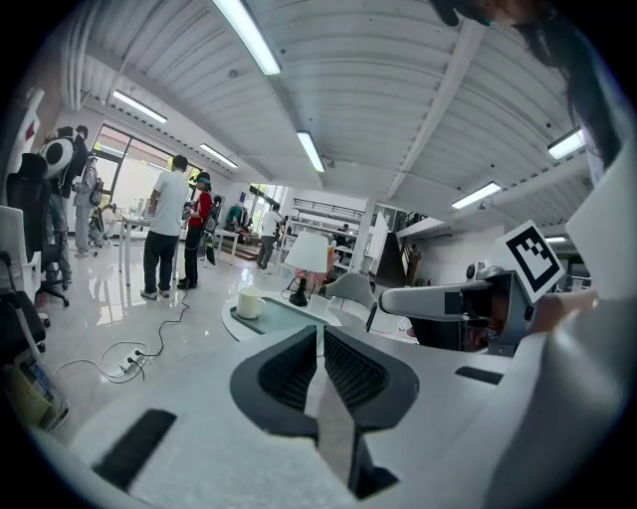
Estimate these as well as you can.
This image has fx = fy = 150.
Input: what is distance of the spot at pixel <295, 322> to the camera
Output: around 55 cm
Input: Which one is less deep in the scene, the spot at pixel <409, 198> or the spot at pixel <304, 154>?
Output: the spot at pixel <304, 154>
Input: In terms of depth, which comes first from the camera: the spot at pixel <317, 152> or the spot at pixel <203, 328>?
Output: the spot at pixel <203, 328>
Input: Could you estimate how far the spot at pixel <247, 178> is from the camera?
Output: around 445 cm
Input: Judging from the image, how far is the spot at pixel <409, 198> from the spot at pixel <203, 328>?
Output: around 498 cm
